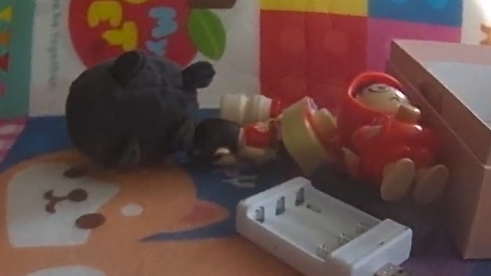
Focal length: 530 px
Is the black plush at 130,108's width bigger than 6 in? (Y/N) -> N
